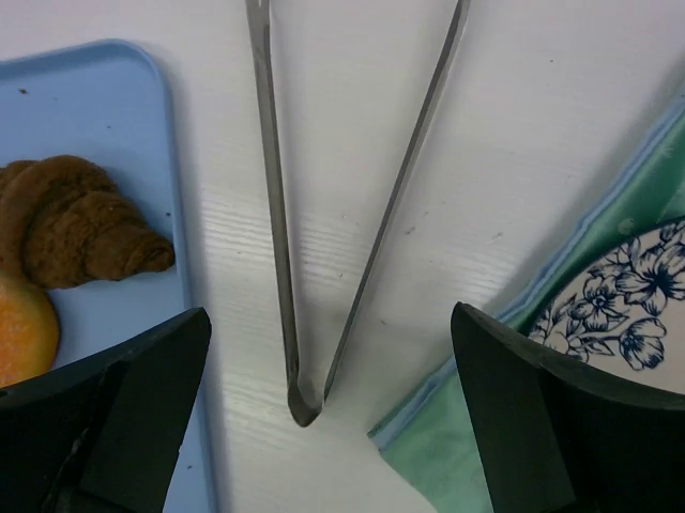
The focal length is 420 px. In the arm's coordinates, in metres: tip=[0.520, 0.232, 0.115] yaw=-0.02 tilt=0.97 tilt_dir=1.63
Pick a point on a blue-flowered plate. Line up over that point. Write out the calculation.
Blue-flowered plate: at (617, 320)
Spot straight below the gripper: (352, 308)
Gap right in the image ≈ 0.127 m
Gap up in the image ≈ -0.006 m
Image right, in the arm's axes = (cos(yaw), sin(yaw)) = (cos(-0.02), sin(-0.02)) = (1.000, -0.020)
Image up, in the arm's axes = (-sin(yaw), cos(yaw)) = (0.020, 1.000)
Move = gap right × image right + gap up × image up = 0.127 × (1.000, -0.020) + (-0.006) × (0.020, 1.000) = (0.127, -0.009) m
Target = tip + move = (0.520, 0.232) + (0.127, -0.009) = (0.647, 0.223) m
Length of the move = √(0.127² + (-0.009)²) = 0.127 m
Lined up already (within 0.02 m)? 0.127 ≥ 0.02, so no
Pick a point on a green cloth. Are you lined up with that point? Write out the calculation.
Green cloth: at (431, 449)
Spot straight below the gripper: (352, 308)
Gap right in the image ≈ 0.038 m
Gap up in the image ≈ -0.068 m
Image right, in the arm's axes = (cos(yaw), sin(yaw)) = (cos(-0.02), sin(-0.02)) = (1.000, -0.020)
Image up, in the arm's axes = (-sin(yaw), cos(yaw)) = (0.020, 1.000)
Move = gap right × image right + gap up × image up = 0.038 × (1.000, -0.020) + (-0.068) × (0.020, 1.000) = (0.037, -0.069) m
Target = tip + move = (0.520, 0.232) + (0.037, -0.069) = (0.557, 0.163) m
Length of the move = √(0.037² + (-0.069)²) = 0.078 m
Lined up (within 0.02 m)? 0.078 ≥ 0.02, so no
